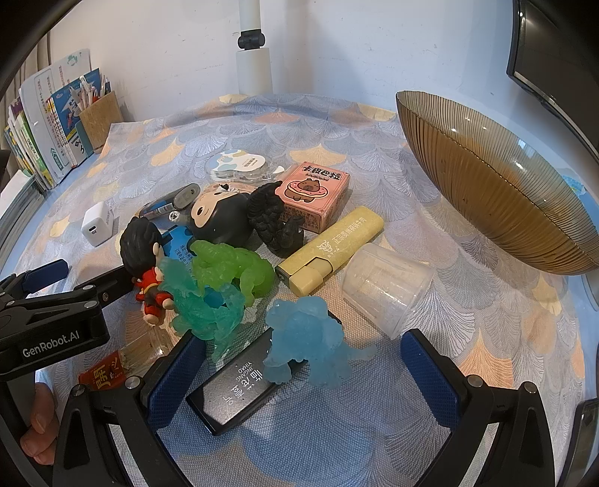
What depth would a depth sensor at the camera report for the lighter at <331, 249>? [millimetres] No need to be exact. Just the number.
133

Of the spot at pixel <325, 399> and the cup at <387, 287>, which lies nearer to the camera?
spot at pixel <325, 399>

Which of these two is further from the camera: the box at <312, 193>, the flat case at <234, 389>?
box

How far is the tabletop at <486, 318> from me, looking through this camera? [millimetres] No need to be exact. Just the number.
113

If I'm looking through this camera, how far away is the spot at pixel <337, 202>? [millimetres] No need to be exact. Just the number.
157

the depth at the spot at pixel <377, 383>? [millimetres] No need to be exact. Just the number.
98

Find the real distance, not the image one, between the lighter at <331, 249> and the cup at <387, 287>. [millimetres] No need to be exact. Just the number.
41

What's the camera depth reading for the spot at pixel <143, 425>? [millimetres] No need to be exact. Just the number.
43

